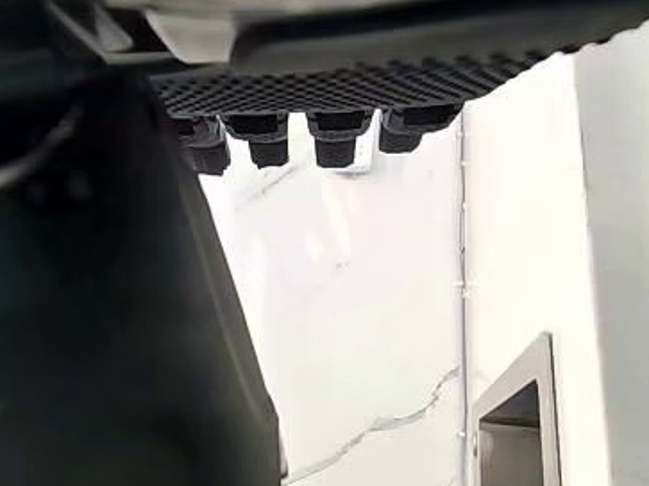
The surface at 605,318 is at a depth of 0.223 m.
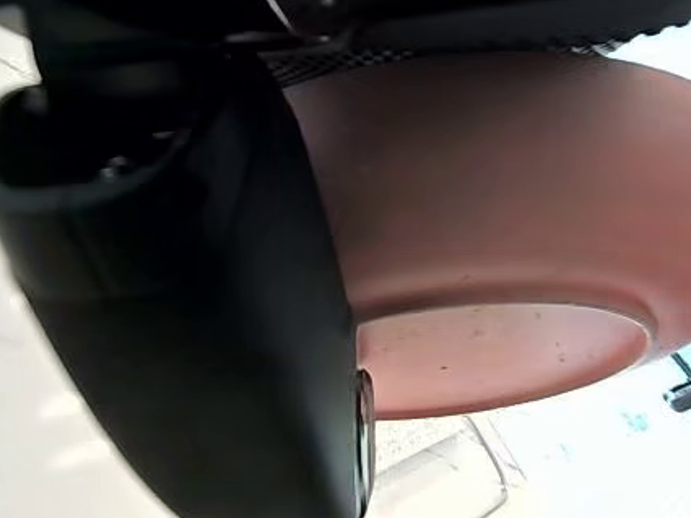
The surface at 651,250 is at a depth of 0.081 m.
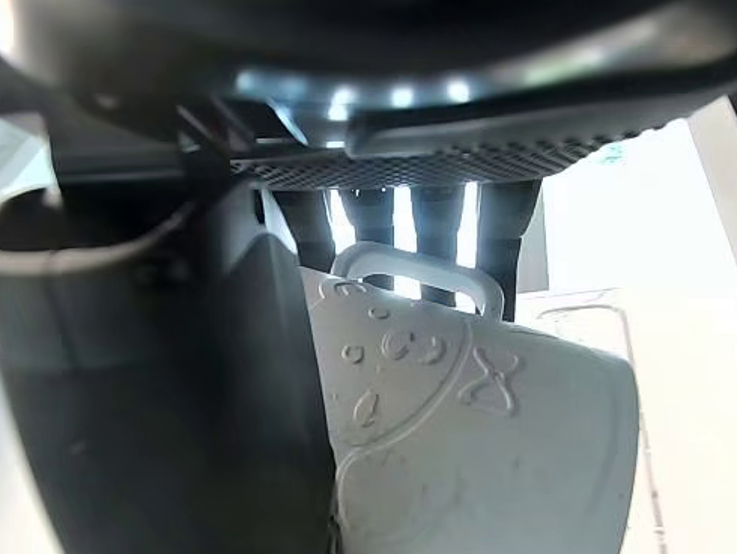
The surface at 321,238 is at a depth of 0.127 m.
